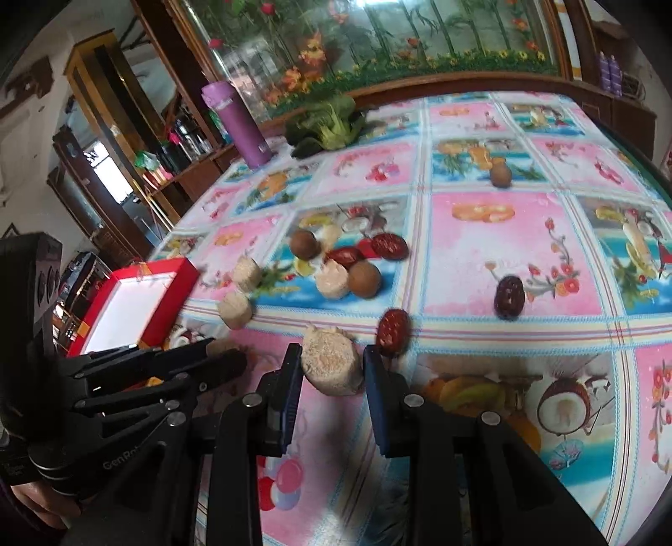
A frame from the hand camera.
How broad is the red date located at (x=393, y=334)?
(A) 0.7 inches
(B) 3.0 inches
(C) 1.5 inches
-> A
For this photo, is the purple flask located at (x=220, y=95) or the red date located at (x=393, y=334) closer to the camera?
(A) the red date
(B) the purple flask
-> A
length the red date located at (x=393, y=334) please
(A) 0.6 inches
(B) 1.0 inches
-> B
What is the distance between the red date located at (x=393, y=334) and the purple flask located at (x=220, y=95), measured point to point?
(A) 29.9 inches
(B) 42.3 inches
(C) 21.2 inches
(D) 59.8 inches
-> C
